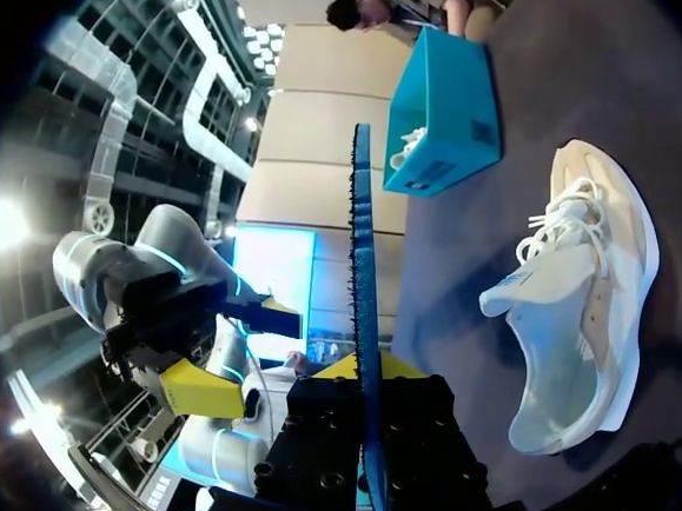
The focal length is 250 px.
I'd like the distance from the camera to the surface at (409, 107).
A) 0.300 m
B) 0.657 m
B
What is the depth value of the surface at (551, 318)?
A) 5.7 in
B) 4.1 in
A
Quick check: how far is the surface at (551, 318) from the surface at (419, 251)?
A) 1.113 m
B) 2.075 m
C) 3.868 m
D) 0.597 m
D
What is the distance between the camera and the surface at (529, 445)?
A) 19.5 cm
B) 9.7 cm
B
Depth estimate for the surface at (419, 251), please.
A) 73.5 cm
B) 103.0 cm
A
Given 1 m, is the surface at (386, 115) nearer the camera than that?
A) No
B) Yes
A
